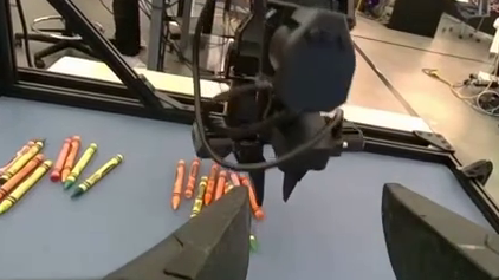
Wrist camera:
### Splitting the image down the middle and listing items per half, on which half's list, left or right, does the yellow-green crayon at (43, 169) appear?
Left.

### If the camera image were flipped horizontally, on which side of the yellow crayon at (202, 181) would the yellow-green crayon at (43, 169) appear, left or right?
Right.

